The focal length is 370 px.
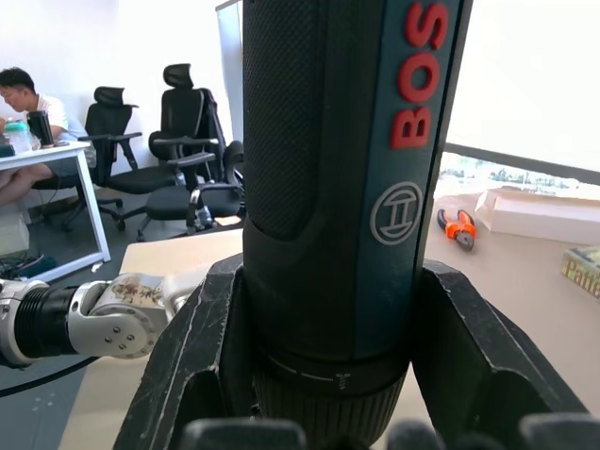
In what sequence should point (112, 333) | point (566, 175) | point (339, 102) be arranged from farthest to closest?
1. point (566, 175)
2. point (112, 333)
3. point (339, 102)

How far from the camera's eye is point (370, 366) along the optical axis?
7.2cm

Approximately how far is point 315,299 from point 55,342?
303mm

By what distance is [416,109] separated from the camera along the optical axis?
0.187ft

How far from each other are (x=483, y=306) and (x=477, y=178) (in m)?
1.144

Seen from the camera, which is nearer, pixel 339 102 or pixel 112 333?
pixel 339 102

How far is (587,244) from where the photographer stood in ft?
1.763

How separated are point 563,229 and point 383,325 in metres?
0.611

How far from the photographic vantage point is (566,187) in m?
0.838

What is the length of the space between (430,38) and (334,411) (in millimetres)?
70

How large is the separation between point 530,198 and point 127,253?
655mm

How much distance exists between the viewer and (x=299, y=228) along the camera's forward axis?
61mm

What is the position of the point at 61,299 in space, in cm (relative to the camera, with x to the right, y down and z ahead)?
(-18.9, 5.9, 29.2)

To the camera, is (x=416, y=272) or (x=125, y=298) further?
(x=125, y=298)

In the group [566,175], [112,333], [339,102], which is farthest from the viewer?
[566,175]

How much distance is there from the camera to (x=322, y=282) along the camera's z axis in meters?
0.063

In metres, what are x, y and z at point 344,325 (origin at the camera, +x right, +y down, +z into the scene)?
(0.008, 0.018, 0.067)

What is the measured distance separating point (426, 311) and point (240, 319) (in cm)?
3.8

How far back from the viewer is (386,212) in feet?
0.197

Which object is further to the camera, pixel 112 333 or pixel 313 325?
pixel 112 333

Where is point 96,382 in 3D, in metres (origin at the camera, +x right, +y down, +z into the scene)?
(-0.188, 0.146, 0.341)

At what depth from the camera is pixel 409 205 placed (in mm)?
61

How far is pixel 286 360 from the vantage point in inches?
2.89
